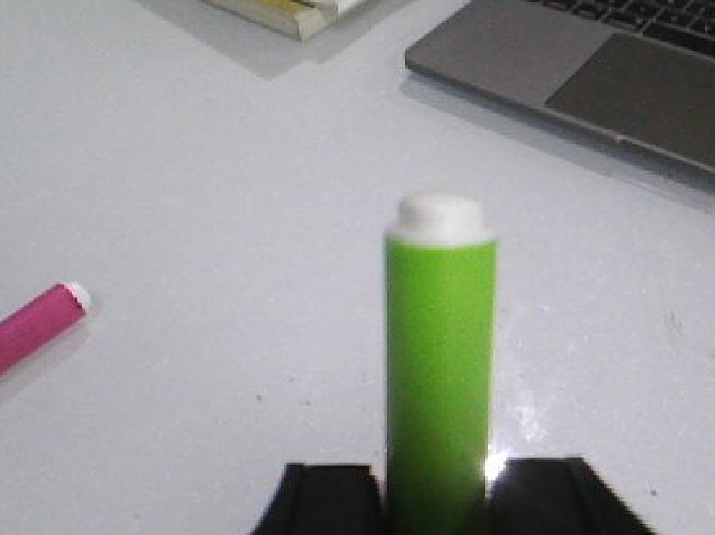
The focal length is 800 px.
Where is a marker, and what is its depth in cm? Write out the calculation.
Pixel: (436, 452)
Edge pixels: (386, 455), (487, 455)
Apparent size = 487 − 386 = 101 px
Real size ≈ 1.4 cm
Depth = focal length × real size ÷ apparent size = 800 × 1.4 ÷ 101 = 11.1 cm
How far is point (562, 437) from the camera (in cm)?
27.8
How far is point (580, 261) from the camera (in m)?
0.34
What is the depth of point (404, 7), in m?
0.47
